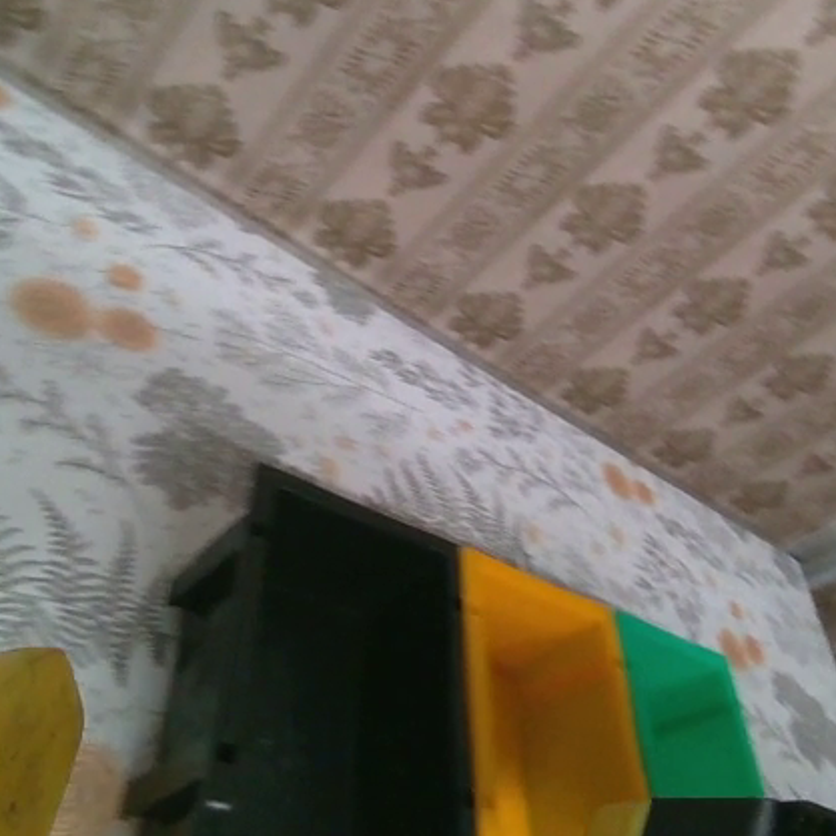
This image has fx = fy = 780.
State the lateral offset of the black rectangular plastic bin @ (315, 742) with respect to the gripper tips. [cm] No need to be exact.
7 centimeters to the left
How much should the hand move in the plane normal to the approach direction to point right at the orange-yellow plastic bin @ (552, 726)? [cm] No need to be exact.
6 centimeters to the right, then 30 centimeters down
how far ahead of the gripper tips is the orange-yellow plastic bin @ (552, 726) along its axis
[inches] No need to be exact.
Roughly 10 inches
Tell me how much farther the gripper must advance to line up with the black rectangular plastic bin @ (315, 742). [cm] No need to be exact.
Roughly 19 centimeters
